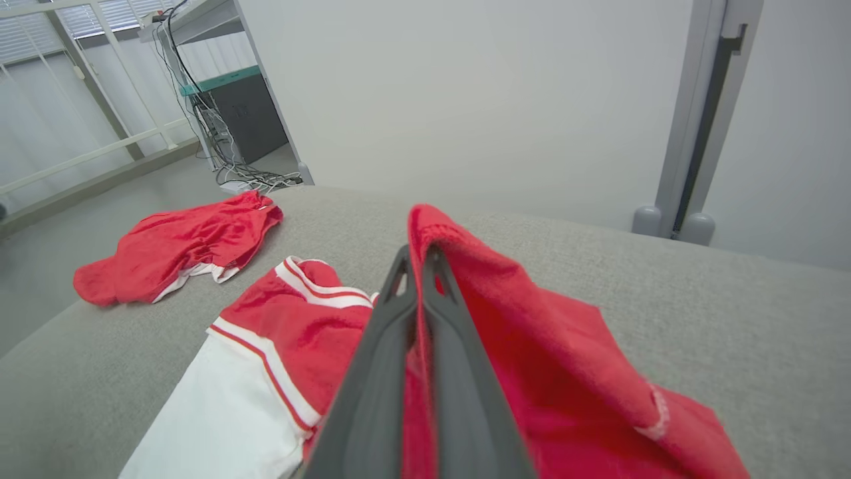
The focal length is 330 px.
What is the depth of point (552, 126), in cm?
54.4
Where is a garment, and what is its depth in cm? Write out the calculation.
Location: (202, 240)
Edge pixels: (73, 283), (281, 220)
Apparent span = sqrt((281 - 73)**2 + (283 - 220)**2) = 217 px
Actual span ~ 24.7 cm
Distance = focal length * actual span / apparent span = 330 * 24.7 / 217 = 37.6 cm
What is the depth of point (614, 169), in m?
0.523
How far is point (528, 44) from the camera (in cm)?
49.8
